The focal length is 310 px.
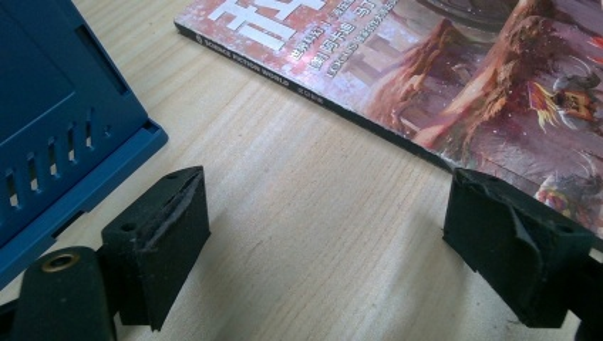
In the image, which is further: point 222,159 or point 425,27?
point 425,27

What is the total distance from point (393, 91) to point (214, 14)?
3.86 inches

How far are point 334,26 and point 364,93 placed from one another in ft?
0.141

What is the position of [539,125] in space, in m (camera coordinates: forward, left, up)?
(0.114, -0.089, 0.017)

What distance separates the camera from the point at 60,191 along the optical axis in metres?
0.098

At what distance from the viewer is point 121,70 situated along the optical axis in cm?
13.9

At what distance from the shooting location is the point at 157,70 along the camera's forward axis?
5.46 inches

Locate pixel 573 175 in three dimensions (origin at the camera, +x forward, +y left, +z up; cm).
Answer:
(10.4, -9.3, -0.2)

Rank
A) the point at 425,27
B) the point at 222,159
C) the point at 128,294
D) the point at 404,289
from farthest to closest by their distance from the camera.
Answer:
the point at 425,27 > the point at 222,159 > the point at 404,289 > the point at 128,294

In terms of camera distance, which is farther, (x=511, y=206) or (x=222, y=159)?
(x=222, y=159)

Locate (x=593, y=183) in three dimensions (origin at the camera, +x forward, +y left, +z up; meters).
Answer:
(0.103, -0.098, -0.004)

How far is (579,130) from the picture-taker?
0.113 meters

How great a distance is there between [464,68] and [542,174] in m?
0.051

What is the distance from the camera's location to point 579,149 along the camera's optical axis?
109 millimetres

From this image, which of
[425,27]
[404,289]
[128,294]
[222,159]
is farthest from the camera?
[425,27]

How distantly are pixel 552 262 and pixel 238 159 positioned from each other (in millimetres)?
94

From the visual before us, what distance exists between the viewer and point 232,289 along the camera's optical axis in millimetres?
94

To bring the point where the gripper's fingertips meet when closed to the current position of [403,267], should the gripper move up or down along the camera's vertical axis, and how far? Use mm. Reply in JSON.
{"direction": "down", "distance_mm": 23}

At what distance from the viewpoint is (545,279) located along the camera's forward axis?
0.202ft

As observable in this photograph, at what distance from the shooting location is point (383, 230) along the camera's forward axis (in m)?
0.102

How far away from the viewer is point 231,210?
10.6cm

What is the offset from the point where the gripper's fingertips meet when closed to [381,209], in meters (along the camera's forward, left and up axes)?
(-0.008, -0.018, -0.006)

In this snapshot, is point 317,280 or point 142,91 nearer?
point 317,280

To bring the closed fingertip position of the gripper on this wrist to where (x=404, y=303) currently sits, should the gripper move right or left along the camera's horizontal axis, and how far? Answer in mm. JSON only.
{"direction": "right", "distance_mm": 21}

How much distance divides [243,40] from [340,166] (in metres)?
0.078

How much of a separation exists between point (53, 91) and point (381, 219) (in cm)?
10.2

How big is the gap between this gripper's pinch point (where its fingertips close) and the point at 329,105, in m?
0.036
